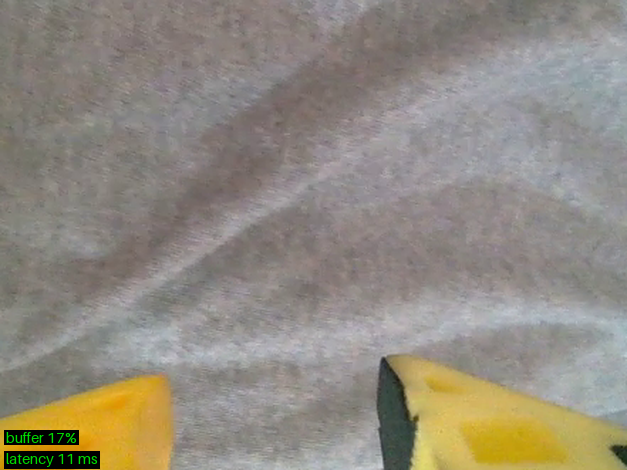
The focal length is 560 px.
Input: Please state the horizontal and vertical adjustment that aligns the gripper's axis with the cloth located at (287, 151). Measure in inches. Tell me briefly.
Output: Adjust 0.2in right and 0.3in up.
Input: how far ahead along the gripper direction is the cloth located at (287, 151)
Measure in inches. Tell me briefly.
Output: The cloth located at (287, 151) is 3.2in ahead.
